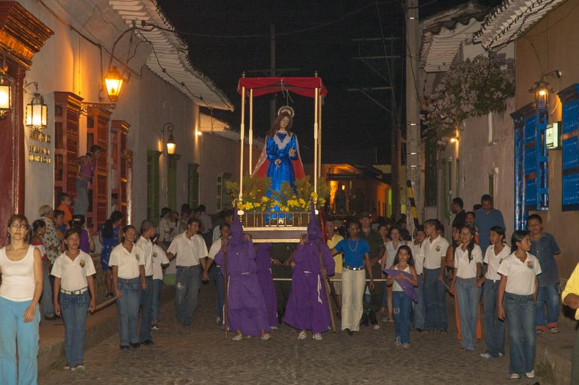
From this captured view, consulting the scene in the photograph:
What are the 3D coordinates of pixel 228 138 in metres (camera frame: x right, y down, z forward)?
(-2.51, -2.24, 36.22)

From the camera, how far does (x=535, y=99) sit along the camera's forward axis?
47.9 ft

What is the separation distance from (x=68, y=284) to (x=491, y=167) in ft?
37.4

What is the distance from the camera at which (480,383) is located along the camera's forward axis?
970 cm

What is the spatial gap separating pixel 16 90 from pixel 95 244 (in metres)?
5.87

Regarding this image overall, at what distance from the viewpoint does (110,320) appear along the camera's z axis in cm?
1402

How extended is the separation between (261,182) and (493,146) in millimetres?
6520

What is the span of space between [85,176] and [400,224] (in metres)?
9.00

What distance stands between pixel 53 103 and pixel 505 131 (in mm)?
9061

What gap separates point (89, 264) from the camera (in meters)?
10.6

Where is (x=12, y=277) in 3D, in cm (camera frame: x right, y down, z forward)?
(-263, 81, 835)

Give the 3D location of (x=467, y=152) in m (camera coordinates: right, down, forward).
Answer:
(4.45, -1.01, 22.00)

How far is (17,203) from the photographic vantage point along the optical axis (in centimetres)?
1246

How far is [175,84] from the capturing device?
2603 centimetres

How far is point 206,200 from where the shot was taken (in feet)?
104

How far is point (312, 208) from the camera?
46.6ft

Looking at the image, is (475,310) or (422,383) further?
(475,310)

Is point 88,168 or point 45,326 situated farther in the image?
point 88,168

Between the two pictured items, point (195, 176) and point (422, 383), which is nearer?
point (422, 383)

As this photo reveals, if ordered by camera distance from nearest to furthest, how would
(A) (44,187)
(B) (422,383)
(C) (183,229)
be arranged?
(B) (422,383) < (A) (44,187) < (C) (183,229)

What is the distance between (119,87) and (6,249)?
8.22 metres

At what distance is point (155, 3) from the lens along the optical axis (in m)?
16.7

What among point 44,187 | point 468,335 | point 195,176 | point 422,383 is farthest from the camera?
point 195,176
